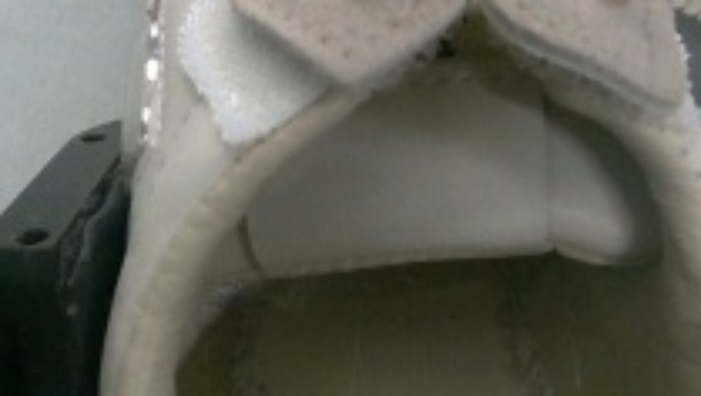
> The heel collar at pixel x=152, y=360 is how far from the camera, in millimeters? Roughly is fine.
It's roughly 67 millimeters from the lens.
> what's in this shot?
A close-up looking into the opening of a pale shoe with beige strap ends at the top and a black part at the left edge.
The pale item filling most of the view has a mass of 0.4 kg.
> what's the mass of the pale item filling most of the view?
Its mass is 0.4 kg.
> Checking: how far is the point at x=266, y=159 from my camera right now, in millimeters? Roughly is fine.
Close to 62 millimeters.
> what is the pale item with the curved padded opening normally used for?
wearing on a foot
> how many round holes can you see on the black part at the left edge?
two
